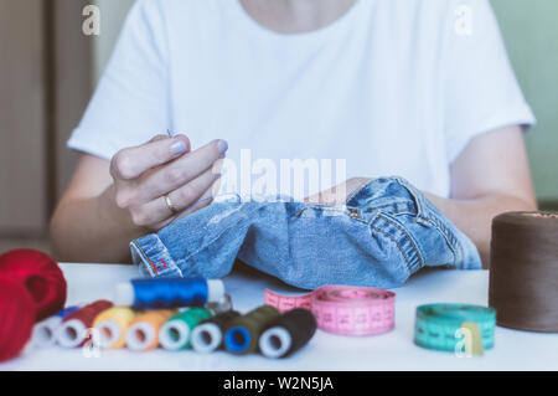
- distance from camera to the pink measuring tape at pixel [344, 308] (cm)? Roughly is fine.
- 55 cm
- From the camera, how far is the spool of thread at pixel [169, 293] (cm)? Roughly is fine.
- 54 cm
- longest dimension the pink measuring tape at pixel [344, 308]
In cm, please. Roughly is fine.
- 8 cm
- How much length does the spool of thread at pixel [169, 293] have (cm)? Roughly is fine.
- 6 cm
